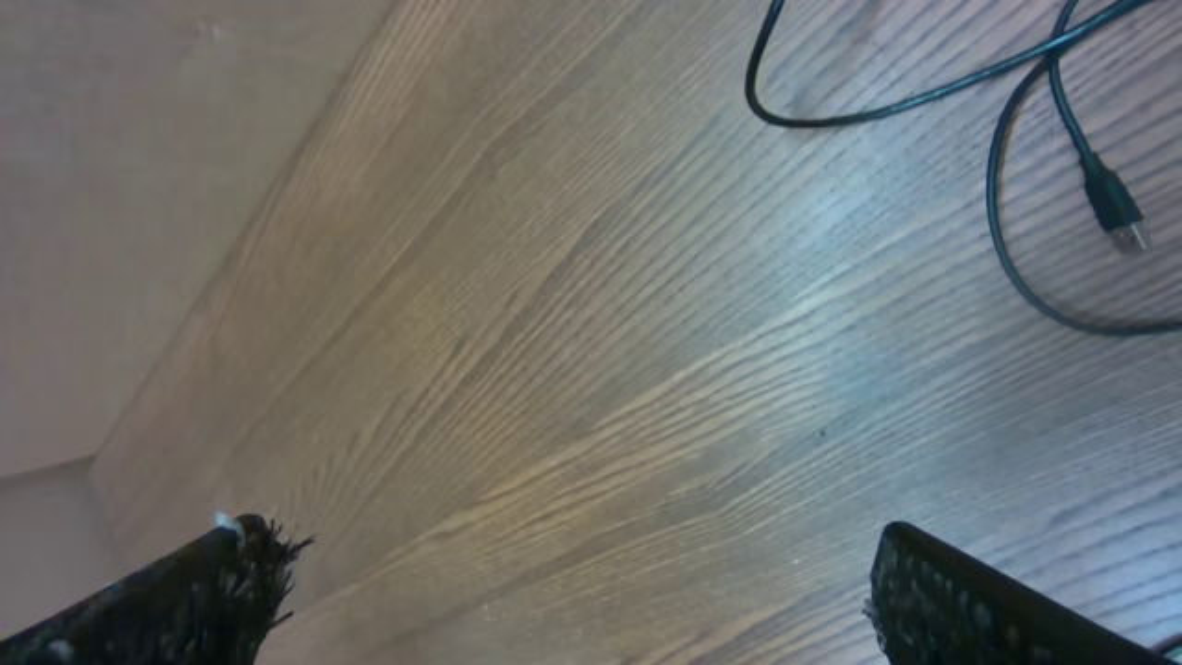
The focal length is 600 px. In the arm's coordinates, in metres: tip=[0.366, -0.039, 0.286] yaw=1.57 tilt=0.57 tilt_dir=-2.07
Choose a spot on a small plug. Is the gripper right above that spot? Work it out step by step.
Small plug: at (1118, 213)
Where the gripper would land: (837, 316)
Offset right in the picture: about 0.119 m
Offset up in the picture: about 0.058 m
Picture right, in the arm's axes = (cos(yaw), sin(yaw)) = (cos(1.57), sin(1.57)) = (0.001, 1.000)
Picture up, in the arm's axes = (-sin(yaw), cos(yaw)) = (-1.000, 0.001)
Move = offset right * picture right + offset up * picture up = 0.119 * (0.001, 1.000) + 0.058 * (-1.000, 0.001) = (-0.058, 0.119) m
Target = tip + move = (0.366, -0.039) + (-0.058, 0.119) = (0.308, 0.080) m
Distance to move = sqrt((-0.058)^2 + 0.119^2) = 0.132 m
Lined up (within 0.02 m)? 0.132 >= 0.02, so no
